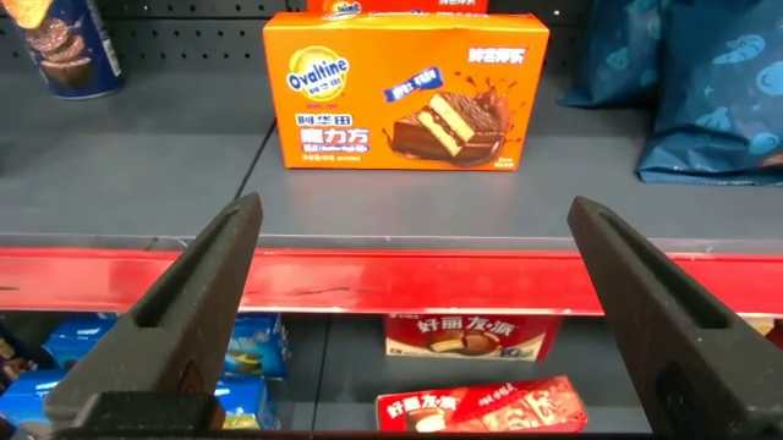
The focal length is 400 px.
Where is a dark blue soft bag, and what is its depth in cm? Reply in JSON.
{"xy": [708, 84], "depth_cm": 29.7}
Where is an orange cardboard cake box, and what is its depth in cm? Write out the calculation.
Location: (404, 91)
Endpoints: (272, 88), (535, 92)
Size in pixels = √((535 − 272)² + (92 − 88)²) = 263 px
Real size ≈ 18.8 cm
Depth = focal length × real size / size in pixels = 400 × 18.8 / 263 = 28.6 cm
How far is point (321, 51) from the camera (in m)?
0.28
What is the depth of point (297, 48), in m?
0.27
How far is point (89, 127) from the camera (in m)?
0.38
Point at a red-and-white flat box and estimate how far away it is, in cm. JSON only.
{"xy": [471, 336], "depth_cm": 65.4}
